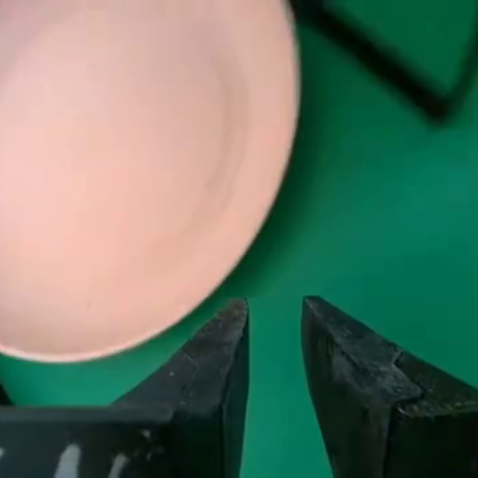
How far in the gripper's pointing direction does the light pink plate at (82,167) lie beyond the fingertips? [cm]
11.1cm
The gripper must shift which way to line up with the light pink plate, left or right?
Left
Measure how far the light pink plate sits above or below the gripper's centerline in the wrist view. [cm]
1.8cm up
